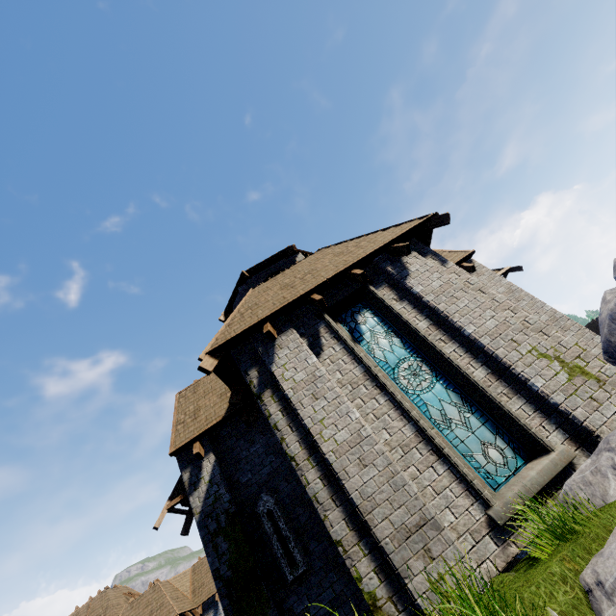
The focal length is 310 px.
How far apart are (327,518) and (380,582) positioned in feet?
3.61

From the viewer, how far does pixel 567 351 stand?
6074mm

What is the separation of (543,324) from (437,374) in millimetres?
2483

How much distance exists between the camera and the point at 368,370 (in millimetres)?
6605

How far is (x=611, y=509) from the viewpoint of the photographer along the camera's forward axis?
3.76m

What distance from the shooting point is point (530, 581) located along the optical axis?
11.8ft

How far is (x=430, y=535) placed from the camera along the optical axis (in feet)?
15.2

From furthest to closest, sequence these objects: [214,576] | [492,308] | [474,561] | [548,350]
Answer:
[214,576], [492,308], [548,350], [474,561]

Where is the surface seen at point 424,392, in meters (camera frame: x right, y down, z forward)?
(2.39, 1.72, 6.29)

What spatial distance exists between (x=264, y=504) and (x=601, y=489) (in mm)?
6914

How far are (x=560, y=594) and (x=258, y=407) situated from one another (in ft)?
23.6

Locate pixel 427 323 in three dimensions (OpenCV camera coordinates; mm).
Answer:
(2734, 362, 7027)

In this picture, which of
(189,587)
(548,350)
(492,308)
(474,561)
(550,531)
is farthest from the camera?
(189,587)

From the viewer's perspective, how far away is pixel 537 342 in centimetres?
610

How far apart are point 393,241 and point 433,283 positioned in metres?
1.58

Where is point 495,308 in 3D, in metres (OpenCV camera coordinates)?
(4.08, 0.01, 6.71)

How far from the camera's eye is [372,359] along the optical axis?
694 cm

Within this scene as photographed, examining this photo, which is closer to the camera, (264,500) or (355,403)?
(355,403)

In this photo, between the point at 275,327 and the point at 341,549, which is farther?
the point at 275,327

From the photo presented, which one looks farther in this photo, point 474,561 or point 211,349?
point 211,349

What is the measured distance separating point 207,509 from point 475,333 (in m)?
7.94

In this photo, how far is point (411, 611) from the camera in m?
4.32

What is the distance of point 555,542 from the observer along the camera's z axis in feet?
13.1
